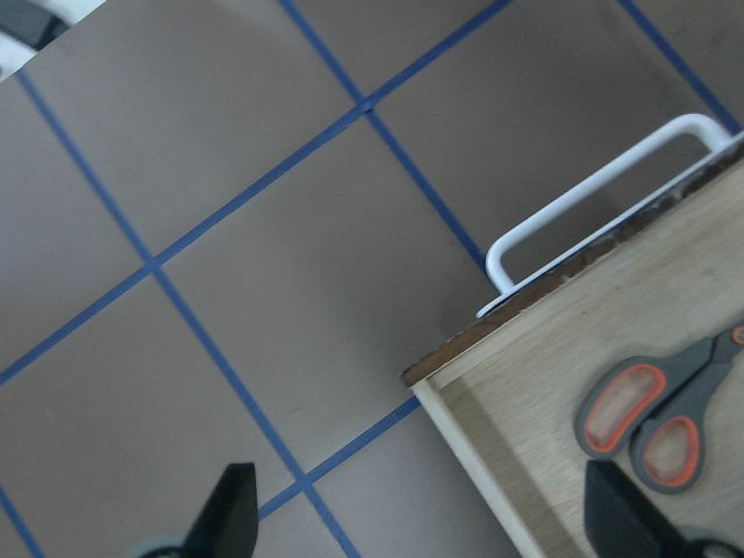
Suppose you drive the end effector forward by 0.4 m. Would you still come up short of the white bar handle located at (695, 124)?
No.
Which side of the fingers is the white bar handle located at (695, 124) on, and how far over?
18.4 cm to the right or so.
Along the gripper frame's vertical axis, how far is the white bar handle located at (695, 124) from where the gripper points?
Move the gripper 13.5 cm up.
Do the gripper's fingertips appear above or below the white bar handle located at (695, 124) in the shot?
The gripper's fingertips appear below the white bar handle located at (695, 124) in the shot.
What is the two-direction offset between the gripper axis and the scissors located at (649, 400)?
Move 15.8 cm to the right and 3.5 cm down.
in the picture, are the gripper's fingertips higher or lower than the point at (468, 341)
The gripper's fingertips are lower in the picture.
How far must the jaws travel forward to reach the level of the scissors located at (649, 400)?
About 17.1 cm.
